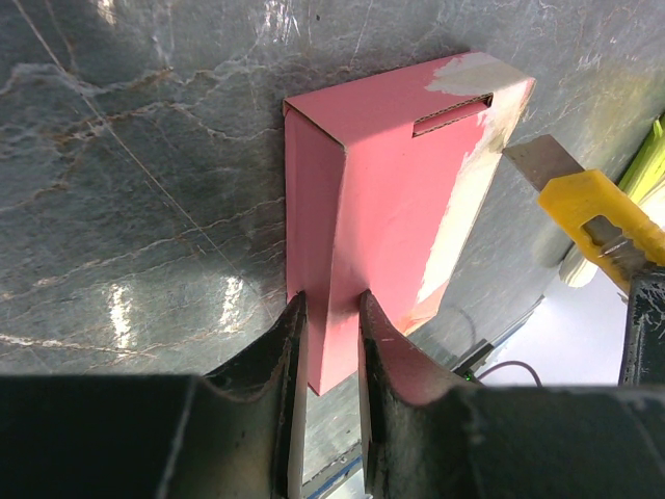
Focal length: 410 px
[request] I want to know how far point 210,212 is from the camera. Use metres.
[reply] 0.109 metres
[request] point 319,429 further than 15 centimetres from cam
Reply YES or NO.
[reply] YES
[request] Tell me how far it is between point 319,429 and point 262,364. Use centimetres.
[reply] 25.4 centimetres
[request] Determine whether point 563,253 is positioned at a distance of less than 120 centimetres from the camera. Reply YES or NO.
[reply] YES
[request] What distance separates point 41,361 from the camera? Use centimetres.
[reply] 10.2 centimetres
